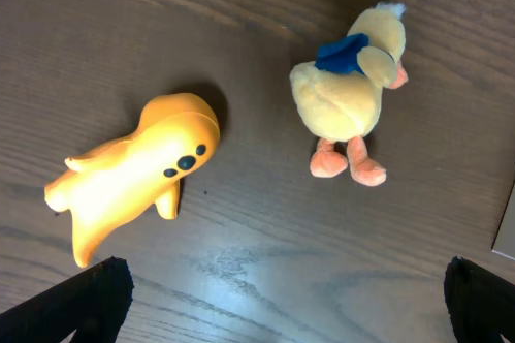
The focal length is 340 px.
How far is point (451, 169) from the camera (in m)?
0.308
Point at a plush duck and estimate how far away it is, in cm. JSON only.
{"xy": [340, 82], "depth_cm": 24.7}
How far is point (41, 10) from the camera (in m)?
0.304
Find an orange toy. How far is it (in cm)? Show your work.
Pixel: (122, 178)
Edge pixels: (72, 221), (216, 121)
Span in pixels = √((216 − 72)² + (221 − 121)²) = 175 px
Real span ≈ 12.9 cm
Depth = focal length × real span ÷ span in pixels = 340 × 12.9 ÷ 175 = 25.1 cm
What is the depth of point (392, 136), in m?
0.308
